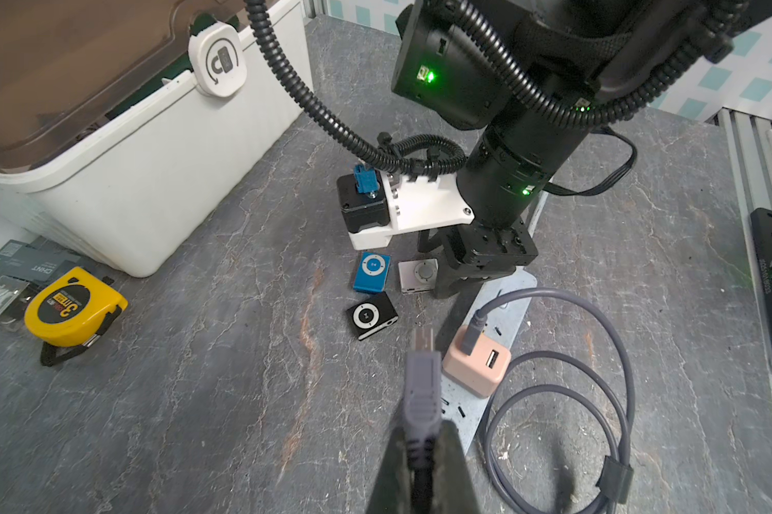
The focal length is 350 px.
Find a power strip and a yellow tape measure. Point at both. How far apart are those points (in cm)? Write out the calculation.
Power strip: at (464, 407), depth: about 26.0 cm
Yellow tape measure: at (70, 313), depth: about 28.0 cm
Offset in the image plane: about 32.4 cm
Depth offset = 28.0 - 26.0 = 2.0 cm
Straight-line distance = sqrt(offset in the image plane^2 + depth offset^2) = sqrt(32.4^2 + 2.0^2) = 32.5 cm
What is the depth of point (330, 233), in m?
0.371
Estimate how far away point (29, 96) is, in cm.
20.6
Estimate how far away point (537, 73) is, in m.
0.180
